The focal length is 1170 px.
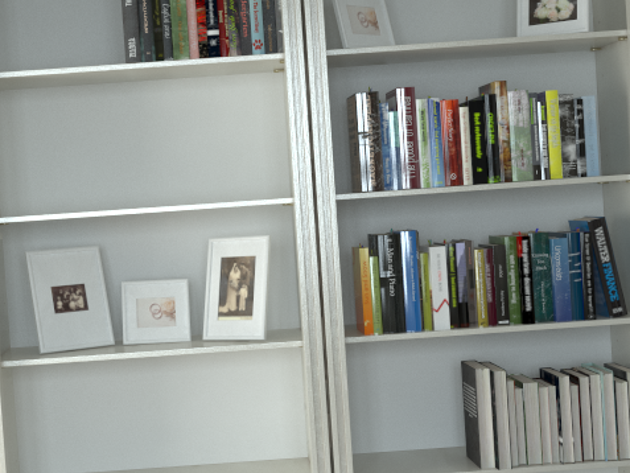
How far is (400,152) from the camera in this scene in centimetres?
339

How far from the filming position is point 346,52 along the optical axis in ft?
10.9

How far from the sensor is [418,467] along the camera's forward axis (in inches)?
137

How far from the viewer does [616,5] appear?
3.55m

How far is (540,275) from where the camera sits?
345 cm

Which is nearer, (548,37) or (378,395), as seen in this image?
(548,37)

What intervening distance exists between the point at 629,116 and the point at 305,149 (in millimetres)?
966

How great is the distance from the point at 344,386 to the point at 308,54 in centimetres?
93

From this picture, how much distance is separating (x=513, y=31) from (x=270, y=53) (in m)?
0.84

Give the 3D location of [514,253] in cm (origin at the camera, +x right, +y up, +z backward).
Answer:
(57, -5, -344)

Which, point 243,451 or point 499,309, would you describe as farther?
point 243,451

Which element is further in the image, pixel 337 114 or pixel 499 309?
pixel 337 114

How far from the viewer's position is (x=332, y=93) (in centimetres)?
366

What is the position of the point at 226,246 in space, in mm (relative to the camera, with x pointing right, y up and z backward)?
(-265, -30, -3492)

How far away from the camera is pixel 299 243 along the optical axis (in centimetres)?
328

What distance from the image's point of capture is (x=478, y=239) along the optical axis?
373 centimetres

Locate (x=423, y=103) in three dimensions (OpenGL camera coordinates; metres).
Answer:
(0.31, 0.38, -3.39)

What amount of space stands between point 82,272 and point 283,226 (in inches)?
25.2

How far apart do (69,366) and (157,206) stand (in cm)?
66

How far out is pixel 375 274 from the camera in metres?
3.39

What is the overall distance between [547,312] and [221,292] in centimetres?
95
